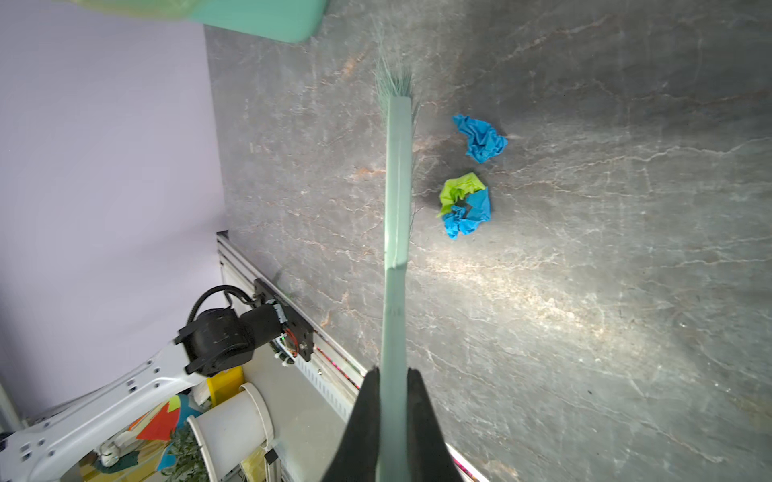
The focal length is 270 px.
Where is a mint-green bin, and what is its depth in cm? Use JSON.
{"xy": [285, 21], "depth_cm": 26.8}
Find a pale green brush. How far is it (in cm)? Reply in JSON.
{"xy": [395, 447], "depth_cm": 7.0}
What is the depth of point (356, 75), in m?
0.275
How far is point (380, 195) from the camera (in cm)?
28.7
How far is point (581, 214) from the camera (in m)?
0.174
